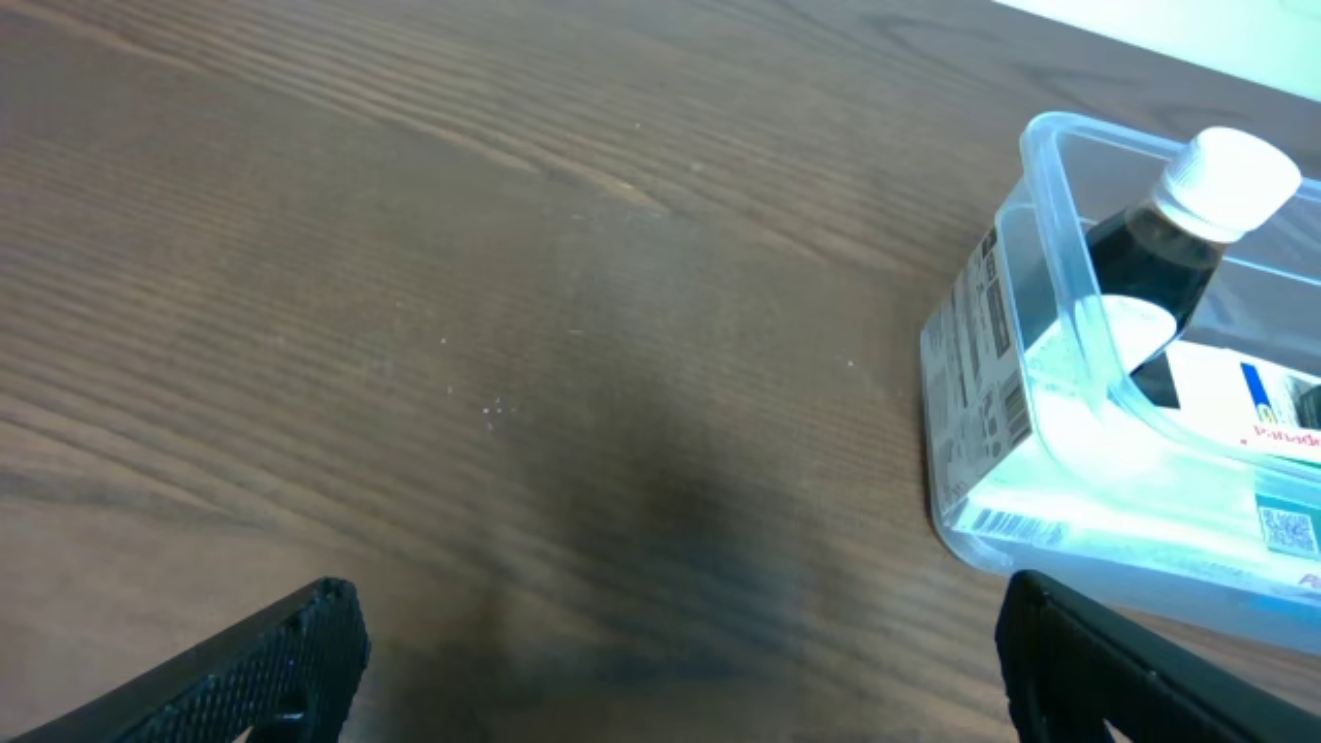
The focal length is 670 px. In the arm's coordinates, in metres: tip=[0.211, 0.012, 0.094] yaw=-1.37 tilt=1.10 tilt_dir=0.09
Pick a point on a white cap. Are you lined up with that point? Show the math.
White cap: at (1231, 178)
Where the gripper would land if it went straight down: (580, 729)
Gap right in the picture: about 0.163 m
Gap up in the picture: about 0.129 m
Picture right, in the arm's axes = (cos(yaw), sin(yaw)) = (cos(-1.37), sin(-1.37)) = (0.199, -0.980)
Picture up, in the arm's axes = (-sin(yaw), cos(yaw)) = (0.980, 0.199)
Move = gap right * picture right + gap up * picture up = 0.163 * (0.199, -0.980) + 0.129 * (0.980, 0.199) = (0.159, -0.134) m
Target = tip + move = (0.211, 0.012) + (0.159, -0.134) = (0.370, -0.122) m
Distance to move = sqrt(0.159^2 + (-0.134)^2) = 0.208 m
Lined up (within 0.02 m)? 0.208 >= 0.02, so no
